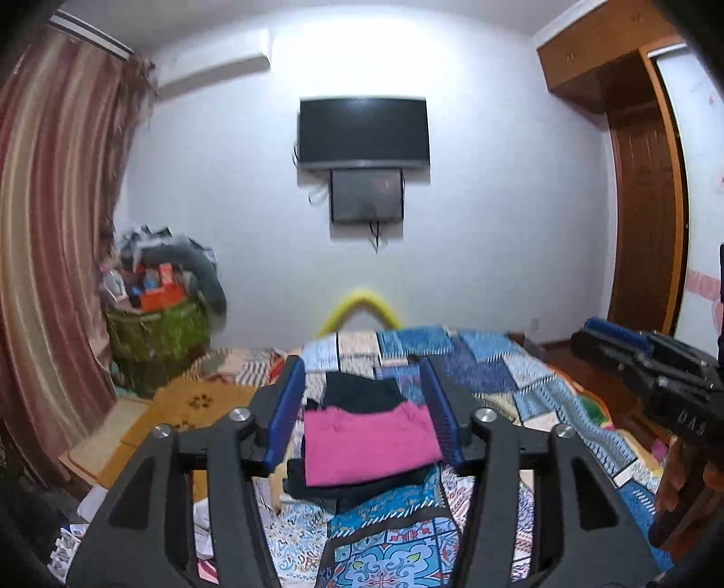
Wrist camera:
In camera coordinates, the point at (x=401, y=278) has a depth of 164.0 cm.
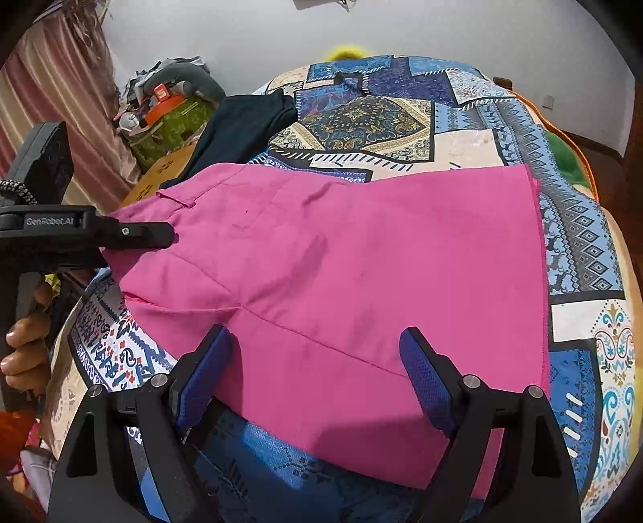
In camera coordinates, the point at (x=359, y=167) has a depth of 28.1 cm.
